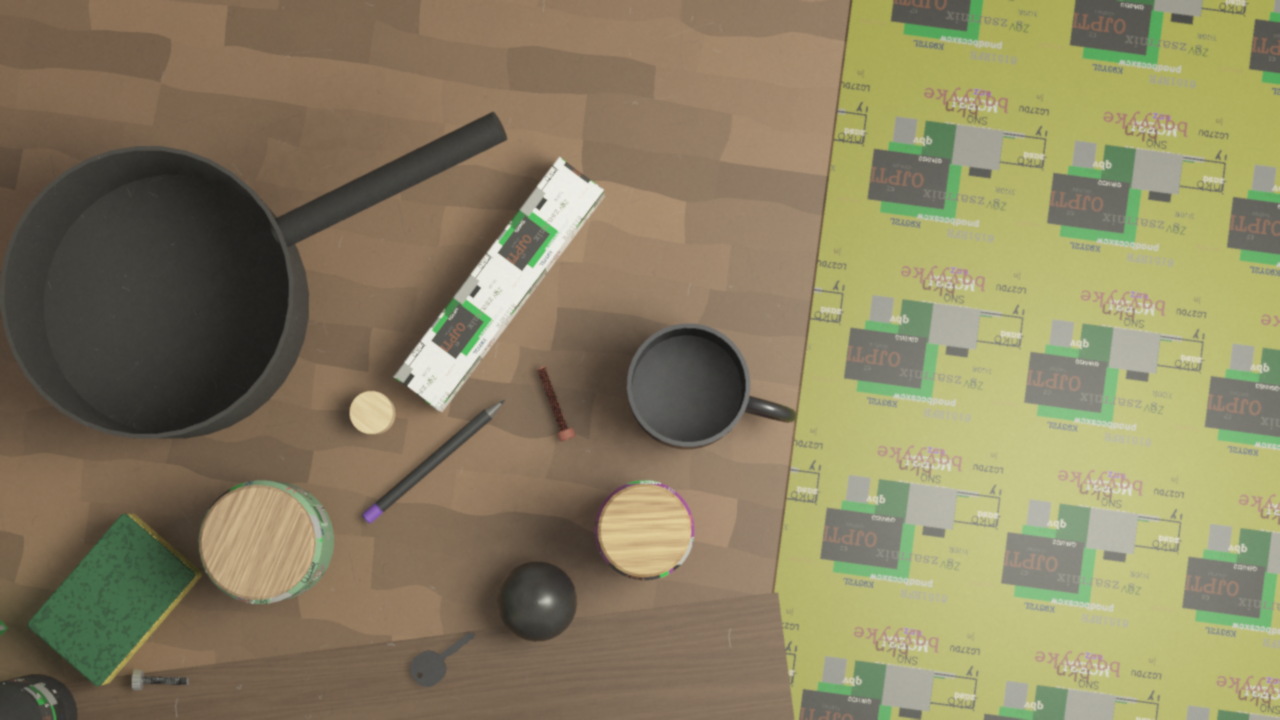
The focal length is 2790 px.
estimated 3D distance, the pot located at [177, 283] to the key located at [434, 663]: 1 ft
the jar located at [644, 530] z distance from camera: 6 ft
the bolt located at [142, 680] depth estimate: 7 ft
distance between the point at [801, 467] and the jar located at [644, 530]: 4 ft
